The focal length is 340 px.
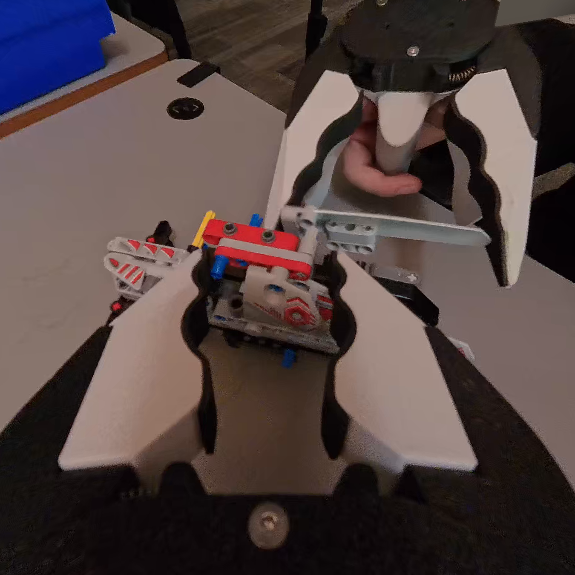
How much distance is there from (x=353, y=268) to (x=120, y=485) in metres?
0.09

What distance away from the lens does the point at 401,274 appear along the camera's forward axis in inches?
6.54

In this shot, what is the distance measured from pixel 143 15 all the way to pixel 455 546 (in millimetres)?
1101

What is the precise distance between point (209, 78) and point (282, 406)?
0.33 meters

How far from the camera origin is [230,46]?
181.8 cm

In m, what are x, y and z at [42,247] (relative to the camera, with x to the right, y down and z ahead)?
(-0.174, -0.028, 0.235)

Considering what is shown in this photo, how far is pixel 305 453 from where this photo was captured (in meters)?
0.18

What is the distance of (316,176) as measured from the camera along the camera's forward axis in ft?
0.57

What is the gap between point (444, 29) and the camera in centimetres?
17.4

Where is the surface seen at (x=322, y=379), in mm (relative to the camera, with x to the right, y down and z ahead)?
(20, 55, 203)

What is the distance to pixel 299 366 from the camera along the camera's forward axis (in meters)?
0.21

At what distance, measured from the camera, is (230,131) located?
31.2 cm

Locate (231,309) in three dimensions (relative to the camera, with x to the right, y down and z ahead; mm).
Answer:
(-25, 10, 149)

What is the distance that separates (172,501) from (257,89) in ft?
6.11

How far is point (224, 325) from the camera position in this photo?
0.525ft

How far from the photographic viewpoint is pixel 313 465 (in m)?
0.18
